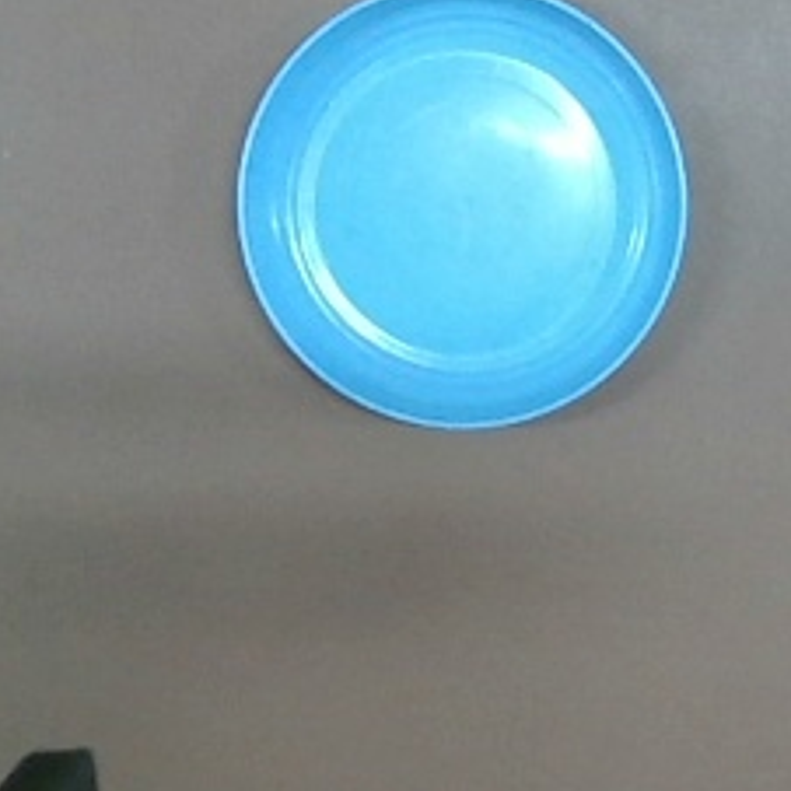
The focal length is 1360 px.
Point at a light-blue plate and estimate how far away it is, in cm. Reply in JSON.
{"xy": [460, 173], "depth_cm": 60.7}
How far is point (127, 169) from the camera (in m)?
0.617
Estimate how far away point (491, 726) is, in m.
0.630
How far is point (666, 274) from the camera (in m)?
0.601
